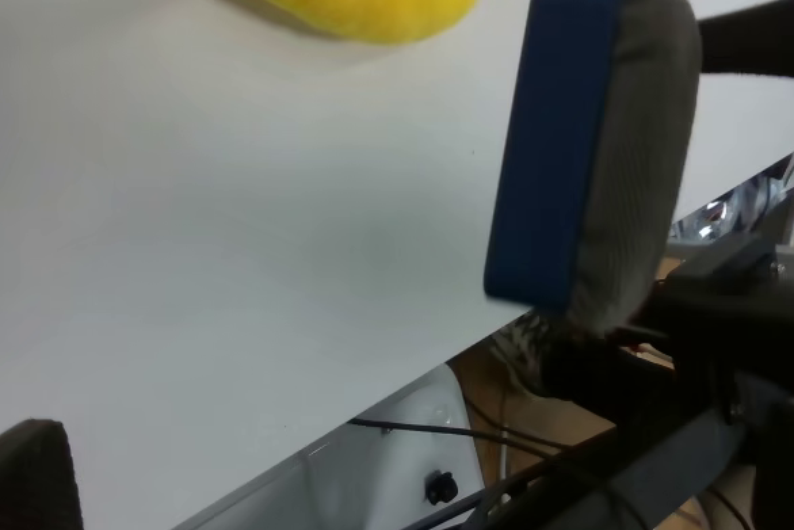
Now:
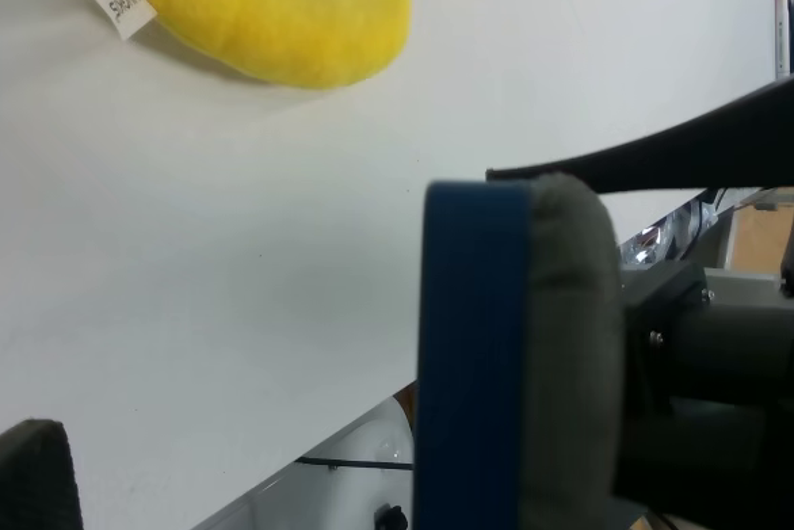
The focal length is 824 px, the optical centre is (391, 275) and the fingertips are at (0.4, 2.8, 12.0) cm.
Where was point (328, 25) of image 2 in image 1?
out of view
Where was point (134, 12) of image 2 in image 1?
out of view
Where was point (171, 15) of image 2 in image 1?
out of view
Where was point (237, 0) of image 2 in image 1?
out of view
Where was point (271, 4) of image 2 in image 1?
out of view
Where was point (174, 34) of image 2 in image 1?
out of view
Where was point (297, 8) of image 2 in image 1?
out of view
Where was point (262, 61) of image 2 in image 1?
[334, 11]
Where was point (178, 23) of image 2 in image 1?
out of view
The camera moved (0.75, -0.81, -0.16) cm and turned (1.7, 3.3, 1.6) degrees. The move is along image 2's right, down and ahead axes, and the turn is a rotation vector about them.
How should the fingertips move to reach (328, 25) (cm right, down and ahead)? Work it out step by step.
Match in image 1: out of view, so can't triangulate
Estimated depth ≈ 35.2 cm
Right of the camera = (x - centre x) * depth / focal length = (328 - 391) * 35.2 / 824 = -2.7 cm
Down from the camera = (y - centre y) * depth / focal length = (25 - 275) * 35.2 / 824 = -10.7 cm
From the fingertips = (right, down, depth) - fingertips = (-2.7, -10.7, 35.2) - (0.4, 2.8, 12.0) = (-3.1, -13.5, 23.2) cm
Between the fingers? no
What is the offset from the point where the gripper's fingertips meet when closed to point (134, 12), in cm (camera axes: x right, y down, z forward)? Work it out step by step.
Match in image 1: out of view, so can't triangulate
Estimated depth ≈ 30.5 cm
Right of the camera ≈ -9.4 cm
Down from the camera ≈ -9.6 cm
From the fingertips = (right, down, depth) - fingertips = (-9.4, -9.6, 30.5) - (0.4, 2.8, 12.0) = (-9.8, -12.4, 18.5) cm
Between the fingers? no
